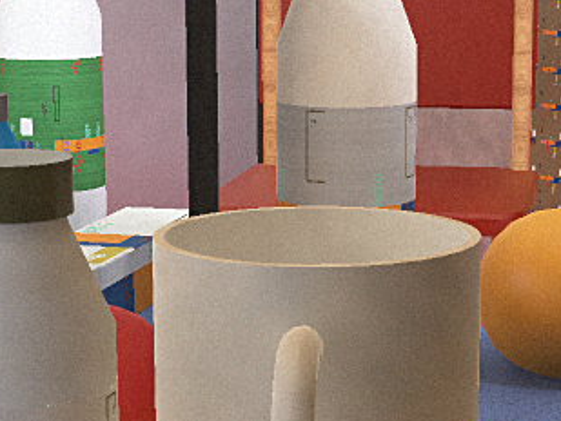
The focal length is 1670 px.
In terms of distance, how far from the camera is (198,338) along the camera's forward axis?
41.7 centimetres

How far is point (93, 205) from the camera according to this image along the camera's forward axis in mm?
959

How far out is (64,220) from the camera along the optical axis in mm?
388

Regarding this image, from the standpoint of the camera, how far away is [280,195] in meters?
0.71

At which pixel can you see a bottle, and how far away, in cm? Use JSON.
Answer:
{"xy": [53, 33], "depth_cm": 93.0}

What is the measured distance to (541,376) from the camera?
27.88 inches

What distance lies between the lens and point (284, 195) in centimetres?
71.0
